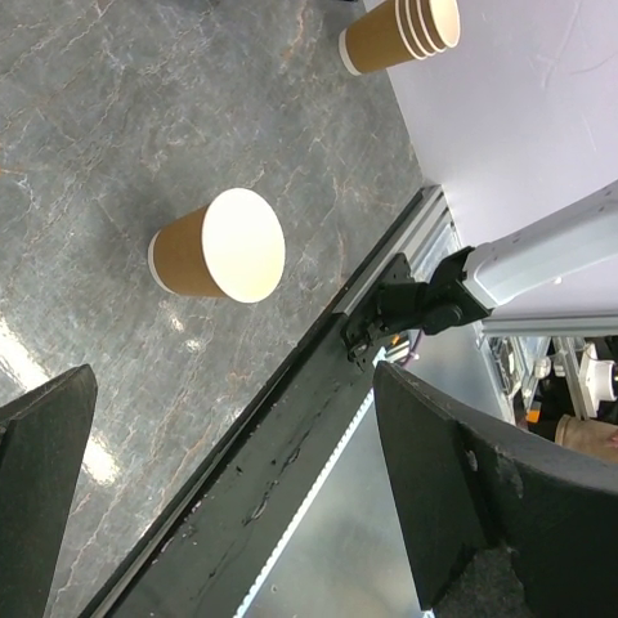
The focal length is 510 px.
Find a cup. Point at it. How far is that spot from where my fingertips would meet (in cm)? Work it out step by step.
Where the fingertips would meet: at (232, 374), depth ≈ 14.9 cm
Cup: at (223, 250), depth ≈ 37.5 cm
Forward = object depth - fingertip depth = 37.5 - 14.9 = 22.6 cm
Right of the fingertips ≈ -0.9 cm
Down from the fingertips ≈ -6.3 cm
Total distance = sqrt(forward^2 + right^2 + down^2) = sqrt(22.6^2 + (-0.9)^2 + (-6.3)^2) = 23.5 cm
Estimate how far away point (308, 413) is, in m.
0.578
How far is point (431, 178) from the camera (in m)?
0.868
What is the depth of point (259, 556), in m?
0.508
